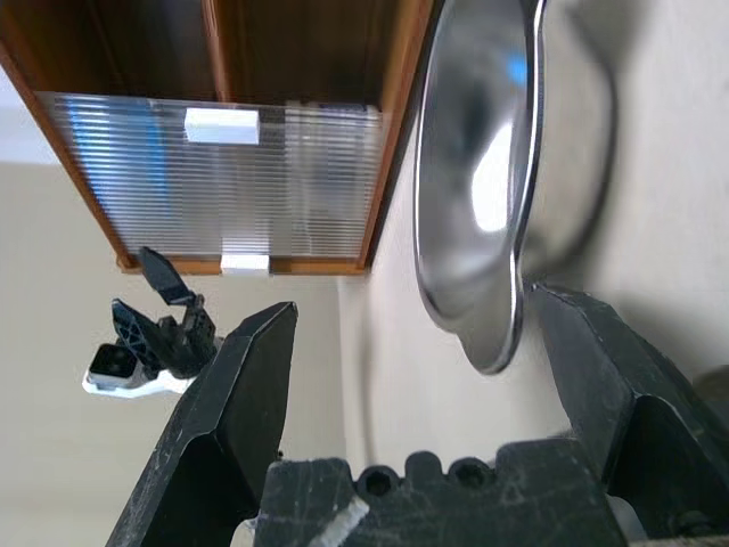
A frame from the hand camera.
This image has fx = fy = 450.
the spot at (254,119) z distance from camera = 0.37 meters
depth to the spot at (473,164) = 0.21 meters
the spot at (242,157) z-depth = 0.42 meters
